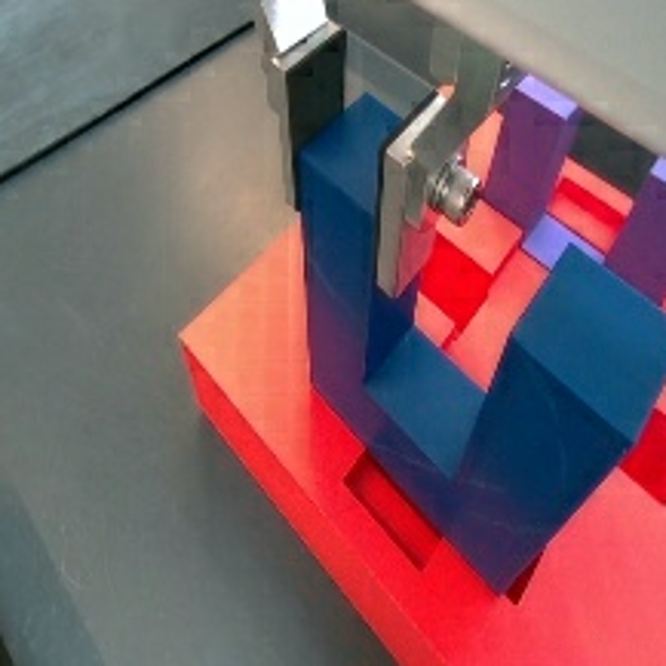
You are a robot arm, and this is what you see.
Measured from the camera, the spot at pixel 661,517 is 20 centimeters away.
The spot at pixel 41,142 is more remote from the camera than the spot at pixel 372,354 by 19 centimeters.
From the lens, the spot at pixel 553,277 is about 12 centimeters away.
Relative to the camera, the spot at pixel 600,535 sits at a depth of 19 centimeters.
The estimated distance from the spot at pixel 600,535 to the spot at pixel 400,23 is 35 centimeters.
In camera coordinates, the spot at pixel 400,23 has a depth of 42 centimeters.
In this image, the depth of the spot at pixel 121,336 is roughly 29 centimeters.
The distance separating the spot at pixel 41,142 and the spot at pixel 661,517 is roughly 43 centimeters.
